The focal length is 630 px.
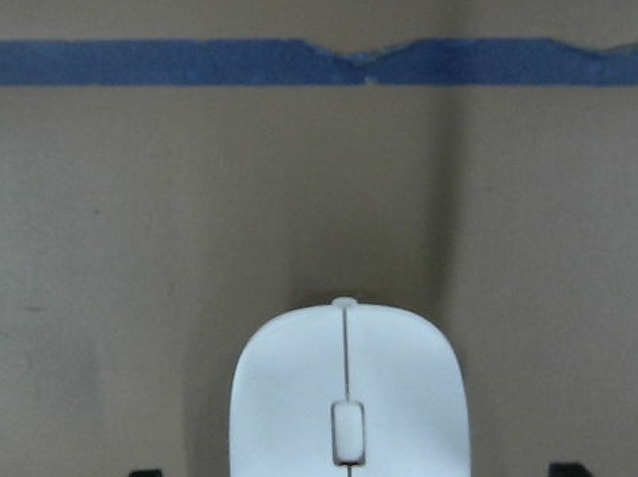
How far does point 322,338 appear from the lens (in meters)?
0.14

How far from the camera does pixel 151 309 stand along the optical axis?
0.16m

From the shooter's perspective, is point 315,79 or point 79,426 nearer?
point 315,79

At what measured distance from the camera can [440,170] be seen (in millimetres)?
148

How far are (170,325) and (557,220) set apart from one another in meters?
0.10

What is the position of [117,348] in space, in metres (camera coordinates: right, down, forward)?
(-0.053, 0.029, 0.164)

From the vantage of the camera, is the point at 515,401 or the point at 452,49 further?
the point at 515,401

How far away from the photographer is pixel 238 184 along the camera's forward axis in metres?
0.15

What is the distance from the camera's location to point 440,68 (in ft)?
0.46

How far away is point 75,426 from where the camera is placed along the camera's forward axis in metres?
0.17

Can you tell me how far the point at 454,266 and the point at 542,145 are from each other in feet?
0.11

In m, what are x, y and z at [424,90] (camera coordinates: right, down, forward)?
(0.023, -0.033, 0.143)

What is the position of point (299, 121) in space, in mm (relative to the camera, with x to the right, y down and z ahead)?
(-5, -27, 145)

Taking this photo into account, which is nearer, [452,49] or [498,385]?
[452,49]

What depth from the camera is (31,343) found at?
0.16 m

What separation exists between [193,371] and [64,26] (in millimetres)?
89

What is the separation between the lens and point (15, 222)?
15.4 centimetres

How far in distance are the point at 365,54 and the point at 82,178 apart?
7.3 cm

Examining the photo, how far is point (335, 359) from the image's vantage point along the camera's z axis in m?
0.14

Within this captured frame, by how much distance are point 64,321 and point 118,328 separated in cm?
1.4

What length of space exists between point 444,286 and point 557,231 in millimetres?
29
